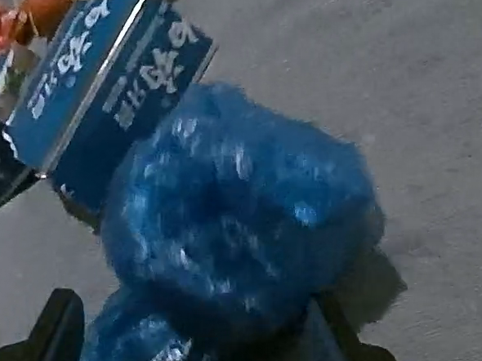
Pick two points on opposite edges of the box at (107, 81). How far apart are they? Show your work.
Actual size ≈ 8.7 cm
Endpoints: (41, 172), (166, 1)
Size in pixels = sqrt((166 - 41)^2 + (172 - 1)^2) = 212 px
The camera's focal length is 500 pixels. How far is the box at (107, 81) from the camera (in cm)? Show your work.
Distance from the camera = focal length * actual size / size in pixels = 500 * 8.7 / 212 = 20.5 cm
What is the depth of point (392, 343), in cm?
12.9
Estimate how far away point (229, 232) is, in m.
0.114
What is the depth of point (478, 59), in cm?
14.2
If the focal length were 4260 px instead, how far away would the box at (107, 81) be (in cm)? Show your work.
Distance from the camera = focal length * actual size / size in pixels = 4260 * 8.7 / 212 = 174.8 cm
